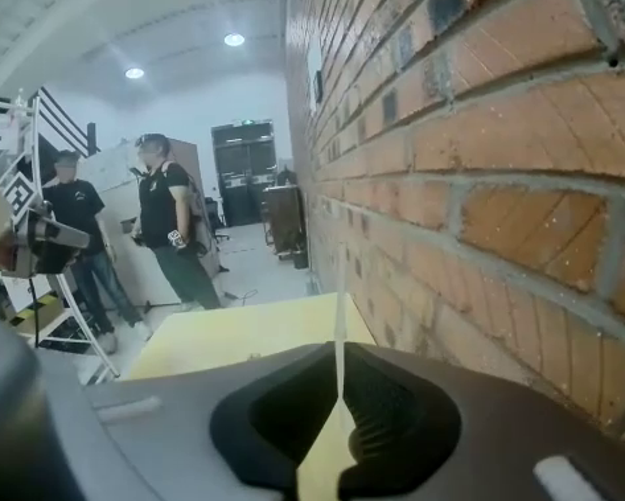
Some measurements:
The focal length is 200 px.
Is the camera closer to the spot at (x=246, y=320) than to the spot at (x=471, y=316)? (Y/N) N
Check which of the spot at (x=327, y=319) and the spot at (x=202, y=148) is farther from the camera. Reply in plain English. The spot at (x=202, y=148) sits farther back.
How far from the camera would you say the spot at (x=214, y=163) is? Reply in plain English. It's roughly 484.2 cm from the lens.
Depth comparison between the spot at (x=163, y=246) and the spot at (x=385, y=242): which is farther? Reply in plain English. The spot at (x=163, y=246), it's more distant.
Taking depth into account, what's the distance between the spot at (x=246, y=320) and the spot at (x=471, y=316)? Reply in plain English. roughly 55.1 cm
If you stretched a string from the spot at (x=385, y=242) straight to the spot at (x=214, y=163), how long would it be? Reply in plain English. Approximately 575.1 cm.
